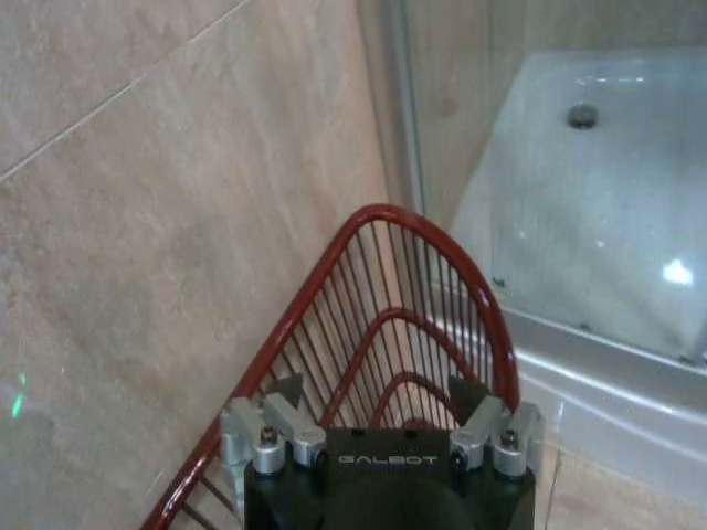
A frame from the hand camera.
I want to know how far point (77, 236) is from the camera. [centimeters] 19.8 centimeters.
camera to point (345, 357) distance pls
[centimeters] 40.6 centimeters.
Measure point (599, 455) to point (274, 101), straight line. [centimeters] 50.9 centimeters.
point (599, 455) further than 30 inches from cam No.
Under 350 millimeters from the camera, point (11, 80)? Yes.
